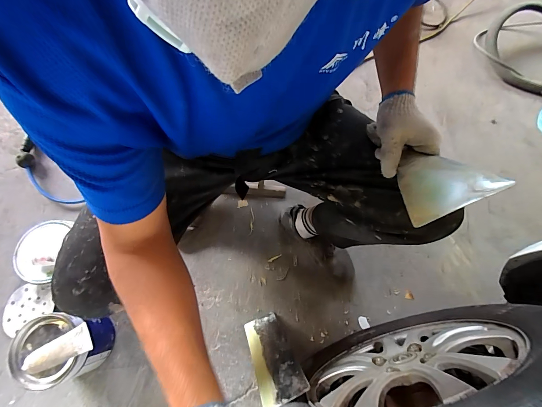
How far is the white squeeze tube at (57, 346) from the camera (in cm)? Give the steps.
Opposite edges: (22, 370), (89, 330)
True size ≈ 16.6 cm
Size in the image = √((89 - 22)² + (370 - 330)²) = 78 px
Focal length ≈ 280 px
Distance from the camera = focal length · true size / size in the image = 280 · 16.6 / 78 = 59.6 cm
